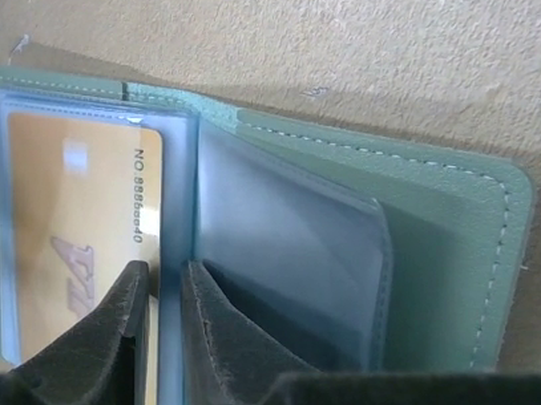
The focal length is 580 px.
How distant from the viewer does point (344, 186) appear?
0.122 meters

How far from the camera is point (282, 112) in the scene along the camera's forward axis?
0.131 meters

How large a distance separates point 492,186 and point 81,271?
10.7 cm

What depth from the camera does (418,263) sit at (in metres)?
0.118

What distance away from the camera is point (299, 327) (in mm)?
131

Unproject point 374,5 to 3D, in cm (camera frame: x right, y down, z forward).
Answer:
(1.9, -3.7, 11.5)

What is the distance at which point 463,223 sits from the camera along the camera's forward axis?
0.365 feet

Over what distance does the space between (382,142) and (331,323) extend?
39 mm

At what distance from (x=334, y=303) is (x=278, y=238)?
0.018m

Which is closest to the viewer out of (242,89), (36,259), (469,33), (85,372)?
(85,372)

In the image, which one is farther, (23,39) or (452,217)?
(23,39)

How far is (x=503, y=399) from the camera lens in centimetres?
3.5

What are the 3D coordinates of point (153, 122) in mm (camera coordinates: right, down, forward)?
(-29, -19, 138)

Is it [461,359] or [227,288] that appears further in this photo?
[227,288]

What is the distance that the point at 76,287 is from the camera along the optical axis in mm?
160

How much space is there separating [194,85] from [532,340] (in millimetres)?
90

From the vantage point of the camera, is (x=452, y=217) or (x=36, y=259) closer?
(x=452, y=217)

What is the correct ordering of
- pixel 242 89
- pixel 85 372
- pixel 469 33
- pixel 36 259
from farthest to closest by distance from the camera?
pixel 36 259, pixel 242 89, pixel 469 33, pixel 85 372

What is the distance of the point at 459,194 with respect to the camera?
0.363 feet

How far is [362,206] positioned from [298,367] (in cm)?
4.5

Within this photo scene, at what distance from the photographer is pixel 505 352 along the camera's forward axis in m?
0.114

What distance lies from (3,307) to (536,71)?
6.35 inches

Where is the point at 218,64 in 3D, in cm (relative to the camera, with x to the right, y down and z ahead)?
(-1.3, -3.3, 13.7)
